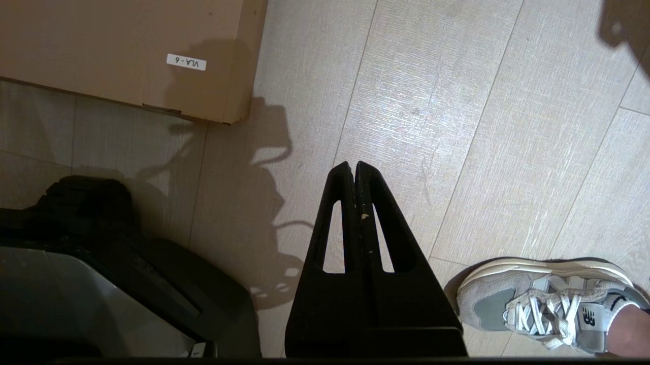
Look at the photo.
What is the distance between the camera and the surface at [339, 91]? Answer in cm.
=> 48 cm
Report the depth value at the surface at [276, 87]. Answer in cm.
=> 48 cm
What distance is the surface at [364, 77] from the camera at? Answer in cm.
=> 48 cm
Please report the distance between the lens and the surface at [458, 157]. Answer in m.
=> 0.51 m
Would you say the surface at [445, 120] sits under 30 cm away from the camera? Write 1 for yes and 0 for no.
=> 0
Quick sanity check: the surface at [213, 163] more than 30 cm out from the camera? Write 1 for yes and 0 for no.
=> 1
